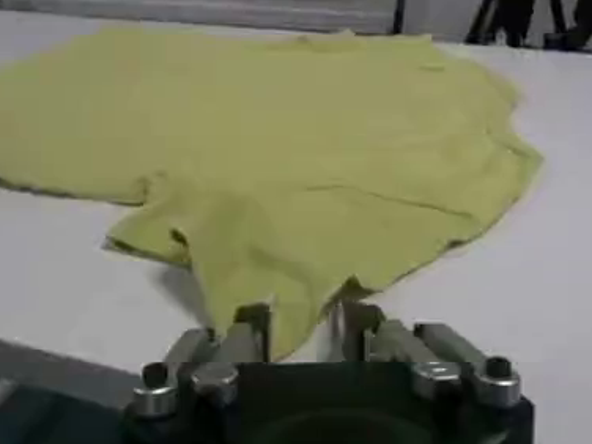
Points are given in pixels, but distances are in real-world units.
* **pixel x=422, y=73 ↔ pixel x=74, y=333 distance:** 0.39 m
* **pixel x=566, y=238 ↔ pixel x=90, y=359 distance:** 0.24 m
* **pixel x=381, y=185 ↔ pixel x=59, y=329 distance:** 0.19 m
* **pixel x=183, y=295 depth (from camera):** 0.24 m
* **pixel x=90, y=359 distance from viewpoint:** 0.21 m
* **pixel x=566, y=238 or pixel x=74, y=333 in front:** pixel x=74, y=333
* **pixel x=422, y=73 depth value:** 0.49 m
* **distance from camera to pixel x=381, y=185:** 0.31 m
